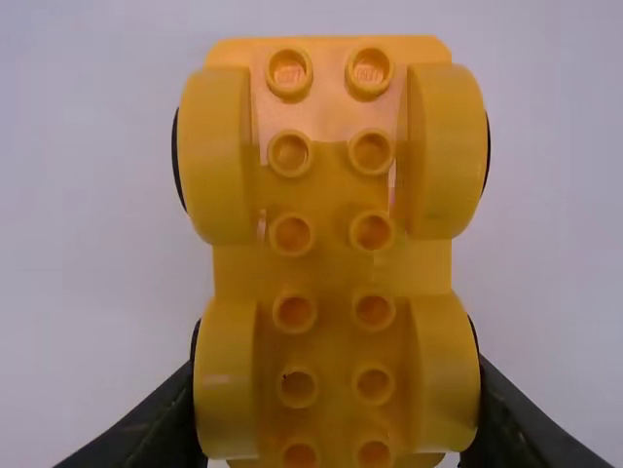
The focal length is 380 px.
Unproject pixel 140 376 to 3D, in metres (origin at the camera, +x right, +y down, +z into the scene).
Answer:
(-0.082, 0.064, 0.173)

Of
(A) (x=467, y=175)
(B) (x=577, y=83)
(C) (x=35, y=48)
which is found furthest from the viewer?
(C) (x=35, y=48)

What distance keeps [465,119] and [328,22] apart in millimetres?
108

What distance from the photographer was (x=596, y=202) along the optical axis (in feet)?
0.47

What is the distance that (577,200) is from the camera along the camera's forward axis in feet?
0.47

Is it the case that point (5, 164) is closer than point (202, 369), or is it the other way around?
point (202, 369)

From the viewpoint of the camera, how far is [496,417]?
0.06 meters

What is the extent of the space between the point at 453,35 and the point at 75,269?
0.19 meters

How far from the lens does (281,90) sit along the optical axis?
68mm

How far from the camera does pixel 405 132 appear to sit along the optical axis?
2.76 inches

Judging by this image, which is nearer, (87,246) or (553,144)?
(553,144)

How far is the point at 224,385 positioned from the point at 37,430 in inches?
7.01

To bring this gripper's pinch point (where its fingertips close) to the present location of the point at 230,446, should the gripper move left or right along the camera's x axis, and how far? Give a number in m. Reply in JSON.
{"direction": "left", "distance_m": 0.017}

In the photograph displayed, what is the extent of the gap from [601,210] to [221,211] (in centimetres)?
14.7

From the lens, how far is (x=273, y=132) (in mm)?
71

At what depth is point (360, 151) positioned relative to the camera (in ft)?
0.23

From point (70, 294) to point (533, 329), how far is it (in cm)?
20.1

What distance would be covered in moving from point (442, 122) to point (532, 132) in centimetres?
10.3

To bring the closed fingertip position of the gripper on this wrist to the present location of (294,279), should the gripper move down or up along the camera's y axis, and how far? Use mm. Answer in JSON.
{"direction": "up", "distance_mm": 26}

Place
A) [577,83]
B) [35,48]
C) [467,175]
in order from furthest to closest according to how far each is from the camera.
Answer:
[35,48] > [577,83] > [467,175]

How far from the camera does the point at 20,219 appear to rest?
0.17 metres

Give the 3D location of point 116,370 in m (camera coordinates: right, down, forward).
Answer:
(-0.094, 0.061, 0.174)

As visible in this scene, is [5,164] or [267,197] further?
[5,164]

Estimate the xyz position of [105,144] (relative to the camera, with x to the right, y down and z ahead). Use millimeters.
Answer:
(-93, -40, 163)

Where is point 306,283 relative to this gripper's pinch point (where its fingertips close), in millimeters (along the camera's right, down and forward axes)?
(-3, -25, -19)

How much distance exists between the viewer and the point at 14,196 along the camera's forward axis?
0.17 meters

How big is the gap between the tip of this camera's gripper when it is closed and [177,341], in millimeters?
98
